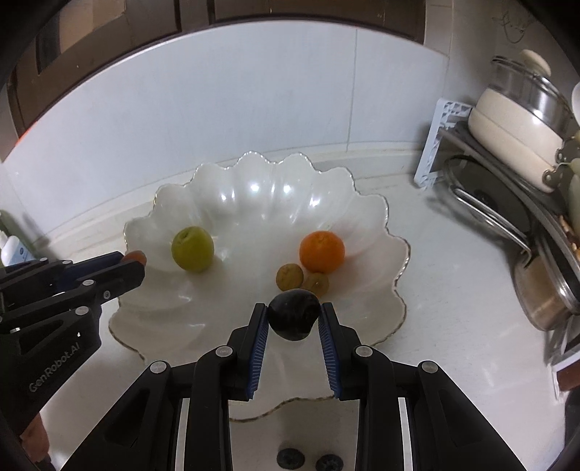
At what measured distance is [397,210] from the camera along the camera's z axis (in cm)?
30.5

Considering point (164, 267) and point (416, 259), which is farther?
point (416, 259)

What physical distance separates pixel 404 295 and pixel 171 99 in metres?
0.350

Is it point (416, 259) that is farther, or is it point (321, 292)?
point (416, 259)

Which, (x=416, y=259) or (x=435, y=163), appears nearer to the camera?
(x=416, y=259)

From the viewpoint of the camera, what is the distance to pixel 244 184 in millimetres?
277

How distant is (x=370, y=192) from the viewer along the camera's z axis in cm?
33.1

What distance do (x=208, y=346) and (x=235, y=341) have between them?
12.2 cm

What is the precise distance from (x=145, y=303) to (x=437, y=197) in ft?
1.479

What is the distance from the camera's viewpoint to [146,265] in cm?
20.8

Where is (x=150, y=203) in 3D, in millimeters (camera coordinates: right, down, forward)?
(-207, -66, 273)

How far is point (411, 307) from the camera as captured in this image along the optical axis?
0.211 metres

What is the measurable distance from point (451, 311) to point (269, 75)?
0.348 metres

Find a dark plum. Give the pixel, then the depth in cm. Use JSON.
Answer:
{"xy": [294, 314], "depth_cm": 10.8}

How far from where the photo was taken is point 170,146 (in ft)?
0.778

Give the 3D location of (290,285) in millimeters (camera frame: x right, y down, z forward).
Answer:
(-2, 34, 206)

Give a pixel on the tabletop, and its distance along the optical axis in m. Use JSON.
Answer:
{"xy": [453, 290], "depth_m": 0.219}

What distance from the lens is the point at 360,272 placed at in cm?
20.6

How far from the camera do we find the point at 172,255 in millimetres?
214
